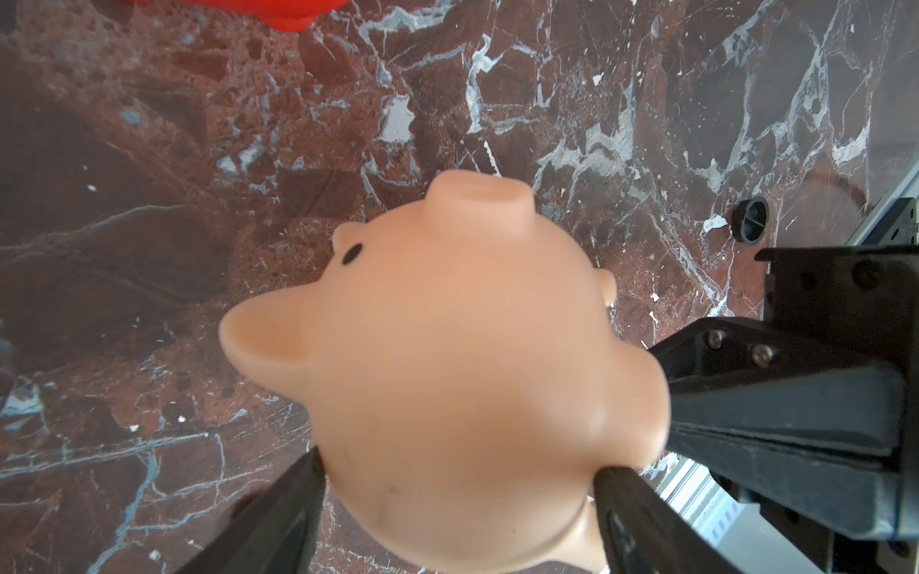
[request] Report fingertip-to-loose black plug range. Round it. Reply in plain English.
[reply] The loose black plug sits 30 centimetres from the gripper's fingertips.
